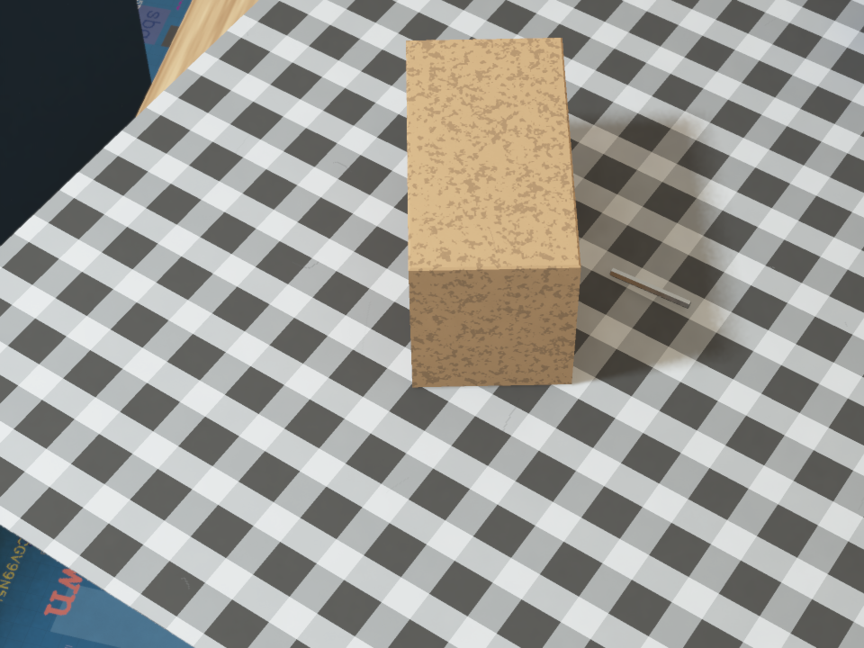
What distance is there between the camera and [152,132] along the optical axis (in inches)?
33.29

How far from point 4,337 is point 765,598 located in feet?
1.05

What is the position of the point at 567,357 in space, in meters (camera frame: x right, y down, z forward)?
(0.053, 0.013, 0.744)

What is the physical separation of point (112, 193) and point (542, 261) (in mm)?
219

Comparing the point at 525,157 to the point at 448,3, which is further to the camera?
the point at 448,3

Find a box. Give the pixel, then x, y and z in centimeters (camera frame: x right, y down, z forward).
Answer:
[490, 213], at (2.2, -4.1, 71.6)

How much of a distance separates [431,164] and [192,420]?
138 millimetres

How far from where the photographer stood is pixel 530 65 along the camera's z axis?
76.3 centimetres

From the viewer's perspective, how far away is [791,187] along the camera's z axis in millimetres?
822

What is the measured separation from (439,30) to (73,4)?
31.89 inches

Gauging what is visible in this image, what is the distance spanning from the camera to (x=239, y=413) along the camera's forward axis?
0.75 metres

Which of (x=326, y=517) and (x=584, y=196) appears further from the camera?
(x=584, y=196)

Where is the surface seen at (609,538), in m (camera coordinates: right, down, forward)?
(0.067, 0.081, 0.716)

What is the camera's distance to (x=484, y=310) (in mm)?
720

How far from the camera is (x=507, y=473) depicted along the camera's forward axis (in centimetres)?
73.4

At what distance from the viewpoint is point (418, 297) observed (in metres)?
0.71

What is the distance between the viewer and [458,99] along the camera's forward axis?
75.2 centimetres
